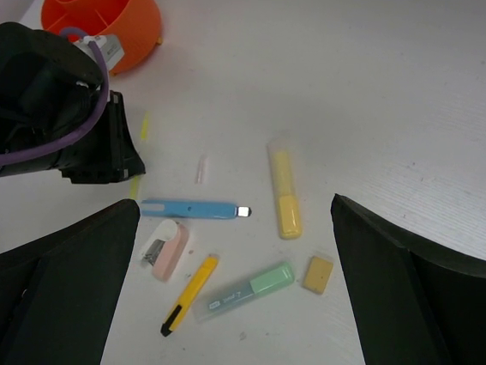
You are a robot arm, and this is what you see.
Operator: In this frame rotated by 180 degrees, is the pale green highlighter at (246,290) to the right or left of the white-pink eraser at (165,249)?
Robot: left
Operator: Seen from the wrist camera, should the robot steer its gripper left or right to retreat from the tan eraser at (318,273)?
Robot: left
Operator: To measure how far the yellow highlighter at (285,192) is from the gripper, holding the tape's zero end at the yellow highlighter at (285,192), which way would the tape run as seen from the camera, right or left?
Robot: left
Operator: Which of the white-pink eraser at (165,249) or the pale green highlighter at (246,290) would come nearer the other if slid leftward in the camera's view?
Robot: the pale green highlighter
